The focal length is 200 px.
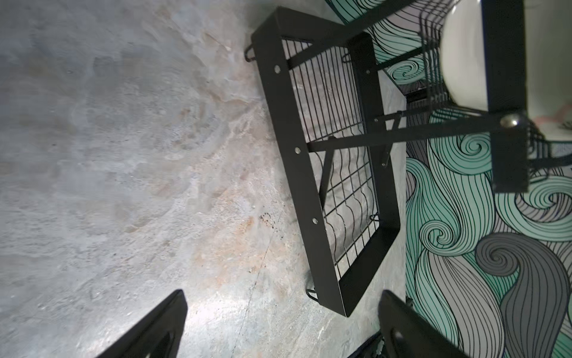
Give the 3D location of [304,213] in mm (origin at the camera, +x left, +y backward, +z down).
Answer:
(-32, -291, 42)

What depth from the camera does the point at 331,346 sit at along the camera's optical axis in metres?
0.40

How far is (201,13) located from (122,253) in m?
0.26

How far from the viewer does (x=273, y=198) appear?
0.30 meters

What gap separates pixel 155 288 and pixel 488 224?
0.88 metres

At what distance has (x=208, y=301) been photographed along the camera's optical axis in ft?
0.77

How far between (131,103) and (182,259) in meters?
0.15

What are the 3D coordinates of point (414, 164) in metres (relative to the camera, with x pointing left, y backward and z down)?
(-0.508, -0.769, -0.067)

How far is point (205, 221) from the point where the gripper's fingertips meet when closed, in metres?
0.17

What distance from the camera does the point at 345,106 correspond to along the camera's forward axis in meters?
0.44

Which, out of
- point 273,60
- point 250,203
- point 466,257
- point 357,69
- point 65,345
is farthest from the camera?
point 466,257

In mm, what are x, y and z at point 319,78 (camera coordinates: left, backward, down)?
(-71, -384, -186)

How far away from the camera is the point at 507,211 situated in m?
0.60

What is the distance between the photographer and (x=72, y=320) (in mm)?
161

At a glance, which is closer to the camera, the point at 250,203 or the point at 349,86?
the point at 250,203

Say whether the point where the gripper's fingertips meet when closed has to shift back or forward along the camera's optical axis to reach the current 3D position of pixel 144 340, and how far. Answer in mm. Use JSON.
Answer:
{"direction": "back", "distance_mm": 30}

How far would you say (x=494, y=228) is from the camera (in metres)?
0.61

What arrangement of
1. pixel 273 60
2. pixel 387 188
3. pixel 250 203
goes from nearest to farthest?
pixel 273 60 < pixel 250 203 < pixel 387 188

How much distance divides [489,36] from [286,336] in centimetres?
39.0

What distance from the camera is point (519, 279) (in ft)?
1.89

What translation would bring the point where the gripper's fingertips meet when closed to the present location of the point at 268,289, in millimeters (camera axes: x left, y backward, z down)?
(20, -199, 95)

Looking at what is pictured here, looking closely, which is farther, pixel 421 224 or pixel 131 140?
pixel 421 224

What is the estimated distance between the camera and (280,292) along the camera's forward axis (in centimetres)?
31.0

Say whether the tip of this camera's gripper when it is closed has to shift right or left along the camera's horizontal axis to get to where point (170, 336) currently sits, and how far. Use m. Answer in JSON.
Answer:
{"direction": "left", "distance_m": 0.045}

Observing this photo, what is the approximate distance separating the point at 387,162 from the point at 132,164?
1.543ft

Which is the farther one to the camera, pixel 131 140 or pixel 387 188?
pixel 387 188
